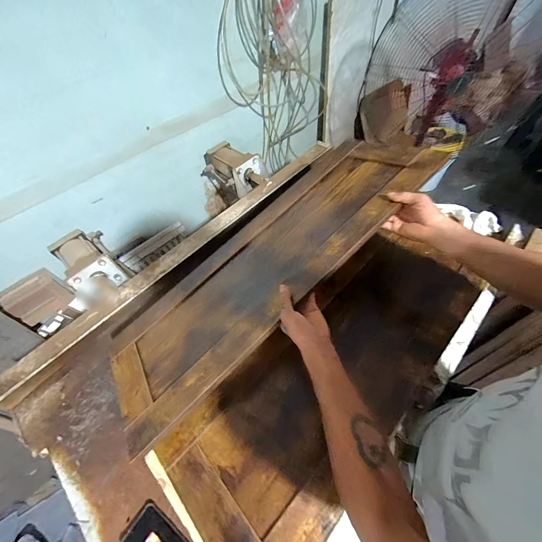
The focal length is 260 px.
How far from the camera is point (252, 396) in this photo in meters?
0.509

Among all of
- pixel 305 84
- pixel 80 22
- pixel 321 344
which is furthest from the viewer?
pixel 305 84

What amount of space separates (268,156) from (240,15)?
2.060 ft

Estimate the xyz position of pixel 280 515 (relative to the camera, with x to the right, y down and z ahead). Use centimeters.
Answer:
(1.5, 37.8, 39.5)

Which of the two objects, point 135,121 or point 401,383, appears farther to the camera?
point 135,121

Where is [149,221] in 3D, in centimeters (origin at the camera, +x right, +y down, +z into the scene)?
(-56.6, -23.0, 118.8)

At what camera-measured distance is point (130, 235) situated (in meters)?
1.157

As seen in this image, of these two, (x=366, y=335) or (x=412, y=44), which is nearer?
(x=366, y=335)

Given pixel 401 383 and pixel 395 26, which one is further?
pixel 395 26

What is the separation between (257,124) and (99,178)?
765 mm

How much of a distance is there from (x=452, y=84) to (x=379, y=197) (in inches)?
39.29

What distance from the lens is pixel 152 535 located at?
0.498m

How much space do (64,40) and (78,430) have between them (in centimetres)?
107.7

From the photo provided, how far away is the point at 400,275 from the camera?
0.643 m

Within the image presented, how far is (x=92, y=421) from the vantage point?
0.628 metres

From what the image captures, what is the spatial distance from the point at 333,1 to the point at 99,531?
6.116 feet

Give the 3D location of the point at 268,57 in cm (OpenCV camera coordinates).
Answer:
(-1.2, -89.6, 107.0)

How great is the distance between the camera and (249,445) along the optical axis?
45.9cm

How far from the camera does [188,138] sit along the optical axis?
1130mm

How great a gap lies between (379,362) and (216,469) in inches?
14.37

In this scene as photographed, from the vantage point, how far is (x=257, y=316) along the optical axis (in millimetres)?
493

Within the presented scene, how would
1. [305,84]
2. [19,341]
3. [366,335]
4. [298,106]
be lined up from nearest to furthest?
[366,335] < [19,341] < [305,84] < [298,106]

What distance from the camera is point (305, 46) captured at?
43.41 inches
